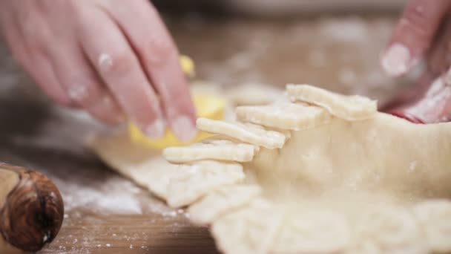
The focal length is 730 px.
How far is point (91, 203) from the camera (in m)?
0.406
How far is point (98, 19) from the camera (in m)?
0.414
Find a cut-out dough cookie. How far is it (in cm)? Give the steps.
Location: (211, 151)
Opposite edges: (163, 154), (255, 149)
Size in pixels = √((255 - 163)² + (154 - 149)²) = 92 px
Real size ≈ 4.0 cm
Distance = focal length × real size / size in pixels = 730 × 4.0 / 92 = 31.7 cm
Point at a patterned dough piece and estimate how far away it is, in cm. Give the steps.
Location: (285, 115)
Opposite edges: (236, 114), (329, 117)
Size in pixels = √((329 - 236)² + (117 - 114)²) = 93 px
Real size ≈ 4.2 cm
Distance = focal length × real size / size in pixels = 730 × 4.2 / 93 = 33.0 cm
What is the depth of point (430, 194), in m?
0.333
